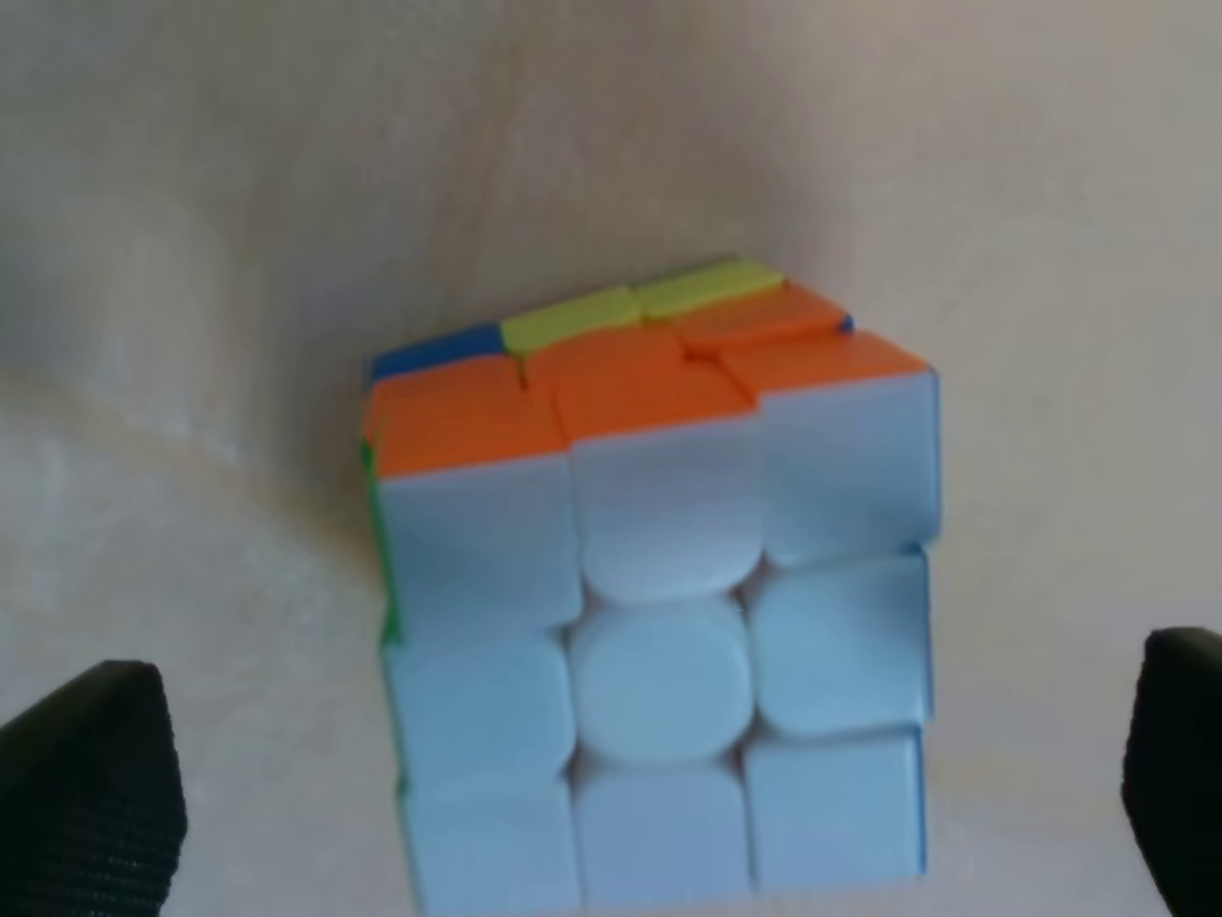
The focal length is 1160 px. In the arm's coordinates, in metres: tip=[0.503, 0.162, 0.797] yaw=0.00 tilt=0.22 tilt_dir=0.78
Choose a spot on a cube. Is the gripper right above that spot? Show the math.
Cube: at (659, 633)
Where the gripper would land: (652, 731)
Gap right in the picture: about 0.000 m
Gap up in the picture: about 0.014 m
Picture right, in the arm's axes = (cos(yaw), sin(yaw)) = (cos(0.00), sin(0.00)) = (1.000, 0.000)
Picture up, in the arm's axes = (-sin(yaw), cos(yaw)) = (0.000, 1.000)
Move = gap right * picture right + gap up * picture up = 0.000 * (1.000, 0.000) + 0.014 * (0.000, 1.000) = (0.000, 0.014) m
Target = tip + move = (0.503, 0.162) + (0.000, 0.014) = (0.503, 0.176) m
Distance to move = sqrt(0.000^2 + 0.014^2) = 0.014 m
Lined up (within 0.02 m)? 0.014 < 0.02, so yes
